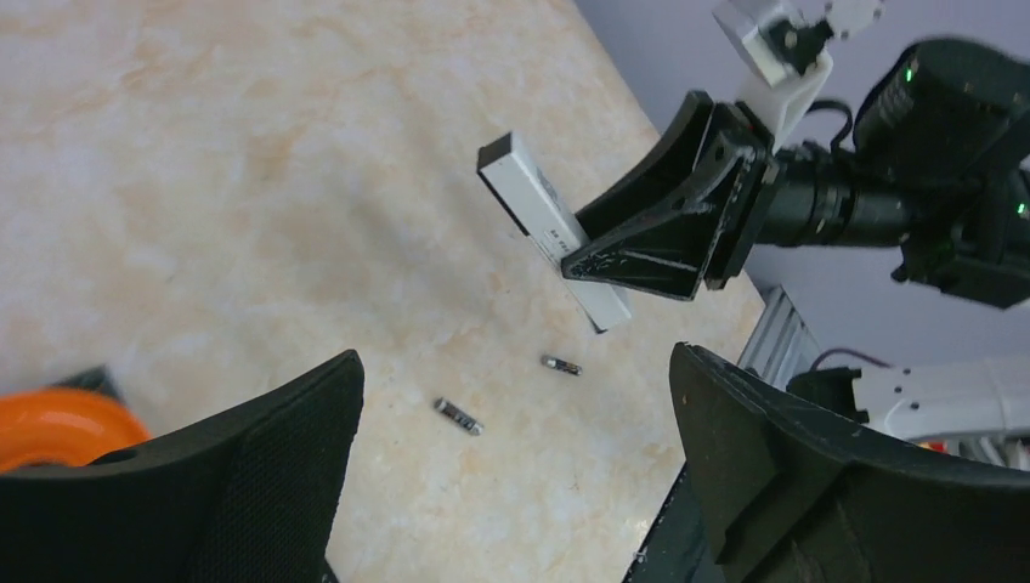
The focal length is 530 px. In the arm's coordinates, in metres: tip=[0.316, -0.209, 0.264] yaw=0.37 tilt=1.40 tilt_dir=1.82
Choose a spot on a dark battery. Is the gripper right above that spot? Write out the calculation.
Dark battery: at (445, 406)
Where the gripper would land: (304, 474)
Gap right in the image ≈ 0.093 m
Gap up in the image ≈ 0.058 m
Image right, in the arm's axes = (cos(yaw), sin(yaw)) = (cos(0.37), sin(0.37)) = (0.932, 0.362)
Image up, in the arm's axes = (-sin(yaw), cos(yaw)) = (-0.362, 0.932)
Move = gap right × image right + gap up × image up = 0.093 × (0.932, 0.362) + 0.058 × (-0.362, 0.932) = (0.066, 0.088) m
Goal = tip + move = (0.316, -0.209) + (0.066, 0.088) = (0.382, -0.121) m
Length of the move = √(0.066² + 0.088²) = 0.110 m
Lined up (within 0.02 m)? 0.110 ≥ 0.02, so no
